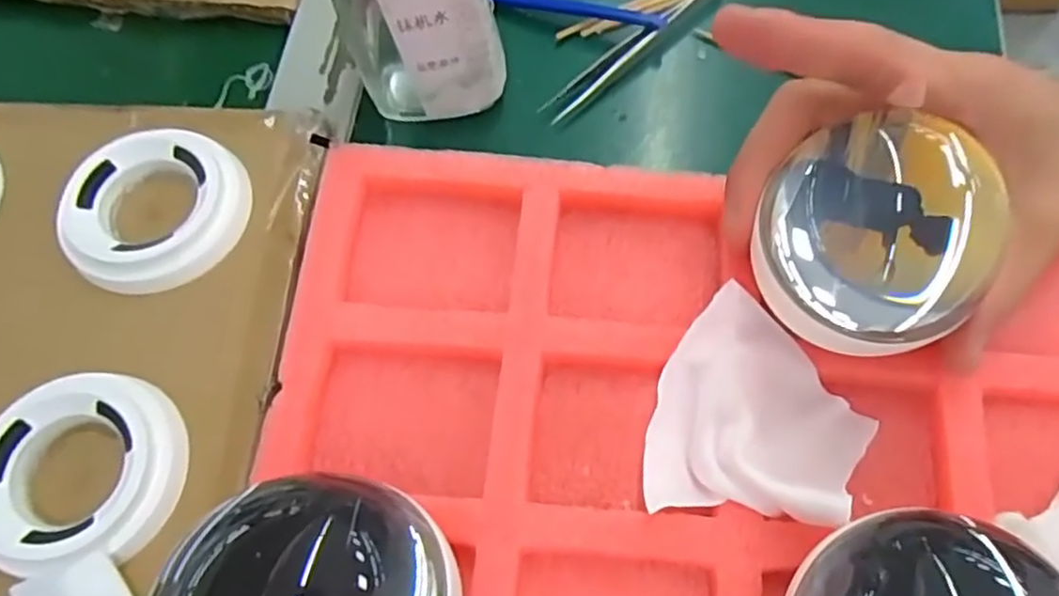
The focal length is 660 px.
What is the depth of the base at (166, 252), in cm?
26.0
